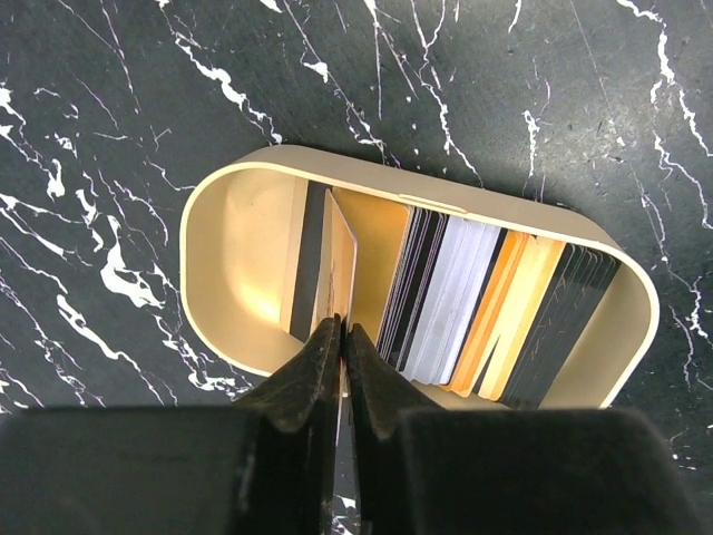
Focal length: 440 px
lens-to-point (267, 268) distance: 8.8 inches
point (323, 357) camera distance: 4.1 inches
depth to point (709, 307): 7.8 inches
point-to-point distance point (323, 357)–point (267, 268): 5.0 inches
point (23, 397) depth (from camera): 12.5 inches
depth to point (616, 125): 6.7 inches
